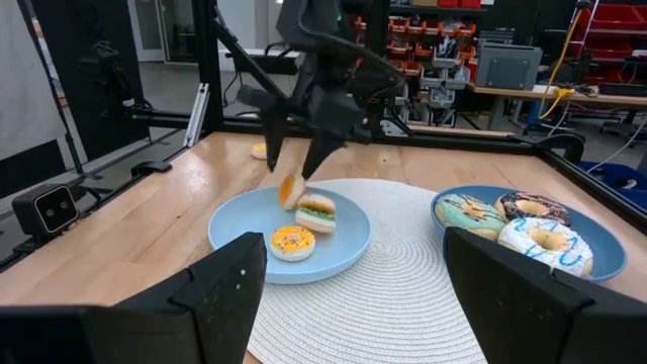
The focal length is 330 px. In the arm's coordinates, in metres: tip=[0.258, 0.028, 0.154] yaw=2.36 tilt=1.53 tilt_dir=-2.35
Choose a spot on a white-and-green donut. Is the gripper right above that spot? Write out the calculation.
White-and-green donut: at (315, 211)
Spot straight below the gripper: below the picture
Error right in the picture ≈ -0.017 m
Error up in the picture ≈ 0.243 m
Picture right, in the arm's axes = (cos(yaw), sin(yaw)) = (cos(2.36), sin(2.36)) = (-0.710, 0.704)
Picture up, in the arm's axes = (-sin(yaw), cos(yaw)) = (-0.704, -0.710)
Move = error right · picture right + error up · picture up = -0.017 · (-0.710, 0.704) + 0.243 · (-0.704, -0.710) = (-0.159, -0.184) m
Goal = tip + move = (0.258, 0.028) + (-0.159, -0.184) = (0.099, -0.156) m
Length of the move = √((-0.159)² + (-0.184)²) = 0.243 m
Lined up (within 0.02 m)? 0.243 ≥ 0.02, so no
